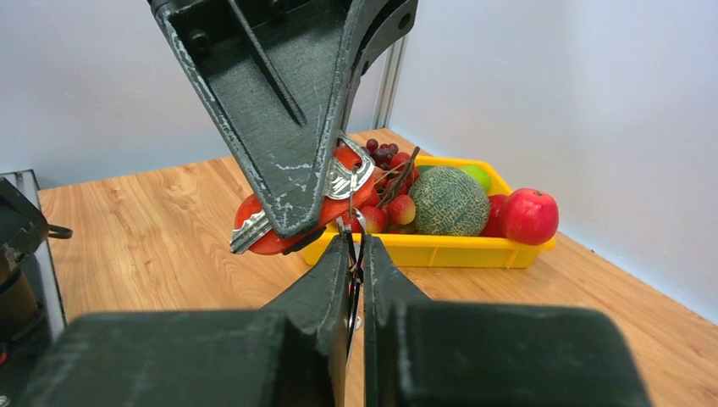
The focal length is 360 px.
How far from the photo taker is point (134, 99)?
0.58 meters

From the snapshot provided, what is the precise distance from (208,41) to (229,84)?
1.6 centimetres

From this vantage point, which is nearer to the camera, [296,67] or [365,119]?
[296,67]

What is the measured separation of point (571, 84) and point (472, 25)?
0.23 metres

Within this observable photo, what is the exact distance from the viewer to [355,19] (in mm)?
118

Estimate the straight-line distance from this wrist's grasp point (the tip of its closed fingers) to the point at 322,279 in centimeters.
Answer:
5.3

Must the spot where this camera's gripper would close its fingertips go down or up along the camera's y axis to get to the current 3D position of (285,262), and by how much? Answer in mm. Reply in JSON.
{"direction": "down", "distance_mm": 63}

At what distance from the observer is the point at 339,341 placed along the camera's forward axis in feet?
0.24

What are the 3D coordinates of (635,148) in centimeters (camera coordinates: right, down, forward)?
(44.3, -8.3, 56.9)

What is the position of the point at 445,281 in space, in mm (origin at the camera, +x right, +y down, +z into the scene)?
(126, 112, 506)

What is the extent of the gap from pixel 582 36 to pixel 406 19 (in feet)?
1.92

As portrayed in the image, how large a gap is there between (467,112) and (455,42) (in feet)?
0.48

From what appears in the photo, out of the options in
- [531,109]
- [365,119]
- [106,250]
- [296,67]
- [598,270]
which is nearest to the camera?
[296,67]

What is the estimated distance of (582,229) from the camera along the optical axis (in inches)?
25.83

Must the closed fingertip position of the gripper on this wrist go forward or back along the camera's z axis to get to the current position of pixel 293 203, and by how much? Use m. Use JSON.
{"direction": "back", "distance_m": 0.042}

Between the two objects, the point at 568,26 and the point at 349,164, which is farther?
the point at 568,26

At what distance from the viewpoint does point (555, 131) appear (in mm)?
653

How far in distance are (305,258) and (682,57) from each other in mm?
595

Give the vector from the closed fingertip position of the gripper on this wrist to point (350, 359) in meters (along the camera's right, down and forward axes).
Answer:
(0.000, 0.149, 0.233)

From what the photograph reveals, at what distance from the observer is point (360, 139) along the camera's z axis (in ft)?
2.81

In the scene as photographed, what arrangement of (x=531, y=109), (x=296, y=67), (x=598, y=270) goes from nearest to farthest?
1. (x=296, y=67)
2. (x=598, y=270)
3. (x=531, y=109)

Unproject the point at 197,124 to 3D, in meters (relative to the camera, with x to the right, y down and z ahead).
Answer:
(-0.290, -0.142, 0.667)

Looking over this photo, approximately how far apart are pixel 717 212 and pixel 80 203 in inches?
35.78

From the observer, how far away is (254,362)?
0.03m

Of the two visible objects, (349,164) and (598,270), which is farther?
(598,270)

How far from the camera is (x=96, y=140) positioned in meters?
0.58

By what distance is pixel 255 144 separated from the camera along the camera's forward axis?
4.47 inches
